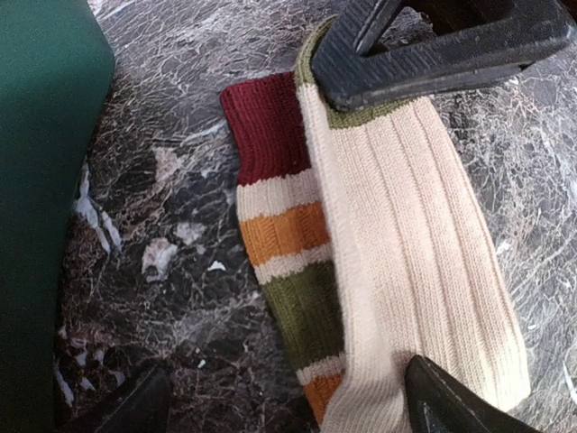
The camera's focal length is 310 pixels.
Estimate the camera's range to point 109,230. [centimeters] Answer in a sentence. I'd say 10.8 cm.
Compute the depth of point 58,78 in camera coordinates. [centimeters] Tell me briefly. Looks like 7.7 cm.
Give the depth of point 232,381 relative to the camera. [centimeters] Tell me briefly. 9.8 cm.
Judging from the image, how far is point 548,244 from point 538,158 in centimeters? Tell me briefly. Somewhere around 4.2 cm.
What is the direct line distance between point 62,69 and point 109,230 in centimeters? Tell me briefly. approx 6.3 cm
